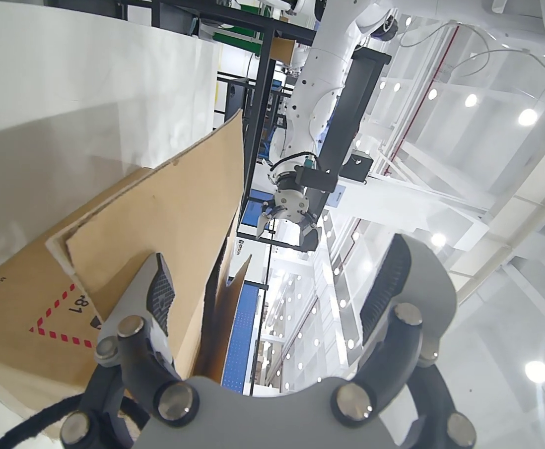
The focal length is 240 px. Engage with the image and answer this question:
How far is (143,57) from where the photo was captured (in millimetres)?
309

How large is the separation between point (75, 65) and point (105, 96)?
53 mm

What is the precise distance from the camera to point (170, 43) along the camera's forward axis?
0.364m

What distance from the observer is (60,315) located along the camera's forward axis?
0.160 meters

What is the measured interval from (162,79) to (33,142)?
0.238m

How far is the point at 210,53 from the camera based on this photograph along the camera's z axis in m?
0.528

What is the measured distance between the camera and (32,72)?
0.173 meters

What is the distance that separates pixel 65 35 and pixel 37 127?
0.278ft

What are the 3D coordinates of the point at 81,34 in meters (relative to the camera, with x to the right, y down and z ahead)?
(-0.179, -0.177, 0.208)

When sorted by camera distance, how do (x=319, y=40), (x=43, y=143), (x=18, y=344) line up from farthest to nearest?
(x=319, y=40) > (x=43, y=143) > (x=18, y=344)

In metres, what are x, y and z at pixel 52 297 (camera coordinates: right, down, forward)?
(-0.163, 0.055, 0.169)

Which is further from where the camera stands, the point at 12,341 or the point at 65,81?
the point at 65,81

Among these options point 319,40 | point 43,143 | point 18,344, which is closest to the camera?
point 18,344

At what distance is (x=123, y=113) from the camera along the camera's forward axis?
1.001 ft

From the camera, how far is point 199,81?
1.670 ft

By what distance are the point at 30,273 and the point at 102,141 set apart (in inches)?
6.63

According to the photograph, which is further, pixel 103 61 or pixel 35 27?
pixel 103 61

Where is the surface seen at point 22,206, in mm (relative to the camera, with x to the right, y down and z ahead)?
(-218, -15, 197)

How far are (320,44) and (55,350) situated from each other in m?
0.569

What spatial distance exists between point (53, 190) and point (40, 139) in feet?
0.172

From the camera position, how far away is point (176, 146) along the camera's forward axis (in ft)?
1.601

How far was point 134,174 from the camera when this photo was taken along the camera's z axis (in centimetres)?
36.3
